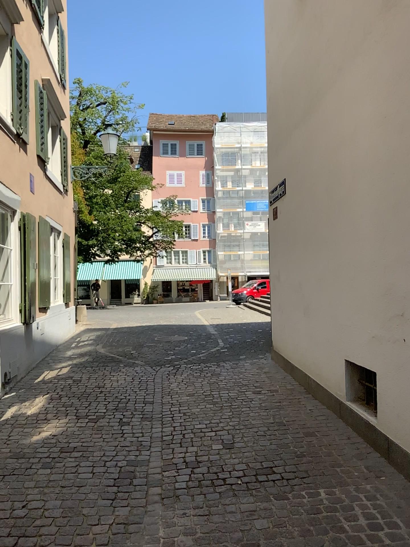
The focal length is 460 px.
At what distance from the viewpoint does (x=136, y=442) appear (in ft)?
12.5

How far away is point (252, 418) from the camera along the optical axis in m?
4.28

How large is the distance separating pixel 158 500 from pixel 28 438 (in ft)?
5.30

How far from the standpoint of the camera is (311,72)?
472 centimetres

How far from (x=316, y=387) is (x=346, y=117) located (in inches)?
109

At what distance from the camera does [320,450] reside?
3492mm

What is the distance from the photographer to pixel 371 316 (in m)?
3.51

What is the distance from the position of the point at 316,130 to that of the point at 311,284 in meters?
1.61

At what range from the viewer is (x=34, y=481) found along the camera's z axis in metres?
3.14

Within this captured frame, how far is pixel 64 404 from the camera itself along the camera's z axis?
4969 millimetres

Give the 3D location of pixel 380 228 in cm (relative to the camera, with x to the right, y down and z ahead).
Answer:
(128, -32, 334)

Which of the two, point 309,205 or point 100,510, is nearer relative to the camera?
point 100,510

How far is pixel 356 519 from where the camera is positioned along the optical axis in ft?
8.43

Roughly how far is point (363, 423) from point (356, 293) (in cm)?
108

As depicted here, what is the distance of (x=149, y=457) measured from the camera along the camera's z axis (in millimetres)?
3518

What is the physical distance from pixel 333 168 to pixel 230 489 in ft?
9.42

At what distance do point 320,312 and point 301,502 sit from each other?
88.2 inches

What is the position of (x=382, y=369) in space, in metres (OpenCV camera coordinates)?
(1.28, 0.71, 3.32)

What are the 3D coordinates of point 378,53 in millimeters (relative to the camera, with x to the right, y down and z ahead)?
(1240, -1573, 3291)
